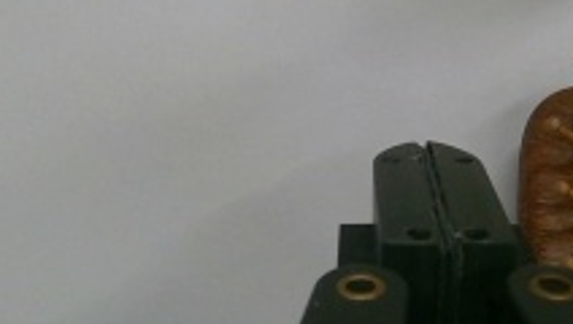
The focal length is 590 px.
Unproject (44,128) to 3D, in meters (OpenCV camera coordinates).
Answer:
(-0.063, -0.009, 0.163)

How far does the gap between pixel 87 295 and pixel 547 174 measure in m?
0.101

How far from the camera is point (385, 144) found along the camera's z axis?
15.1 centimetres

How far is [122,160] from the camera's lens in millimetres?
155

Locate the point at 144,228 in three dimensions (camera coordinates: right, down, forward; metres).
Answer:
(-0.033, 0.016, 0.143)

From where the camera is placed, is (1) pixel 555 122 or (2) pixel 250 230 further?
(2) pixel 250 230

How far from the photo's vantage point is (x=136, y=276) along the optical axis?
136 millimetres

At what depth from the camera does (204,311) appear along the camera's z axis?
0.427ft

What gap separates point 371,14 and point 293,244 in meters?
0.080

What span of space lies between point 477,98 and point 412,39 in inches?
1.11

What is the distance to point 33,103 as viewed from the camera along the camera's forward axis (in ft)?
0.551

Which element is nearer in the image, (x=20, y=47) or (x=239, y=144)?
(x=239, y=144)

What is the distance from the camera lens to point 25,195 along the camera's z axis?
0.151 metres

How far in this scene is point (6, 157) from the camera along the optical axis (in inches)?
6.23

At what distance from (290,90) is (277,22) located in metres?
0.027

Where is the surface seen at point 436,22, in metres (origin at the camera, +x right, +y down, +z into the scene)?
(0.046, -0.043, 0.174)

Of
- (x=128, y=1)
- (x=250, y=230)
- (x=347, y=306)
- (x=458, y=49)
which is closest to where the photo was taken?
(x=347, y=306)

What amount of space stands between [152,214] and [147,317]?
2.5 cm

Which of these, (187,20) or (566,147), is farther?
(187,20)

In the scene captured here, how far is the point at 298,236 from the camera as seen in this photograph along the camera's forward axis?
0.454 feet

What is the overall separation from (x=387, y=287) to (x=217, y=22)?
13.1 cm

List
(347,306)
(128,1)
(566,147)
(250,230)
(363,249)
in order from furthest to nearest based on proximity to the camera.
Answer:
(128,1) > (250,230) > (566,147) > (363,249) > (347,306)

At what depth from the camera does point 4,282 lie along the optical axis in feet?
0.455
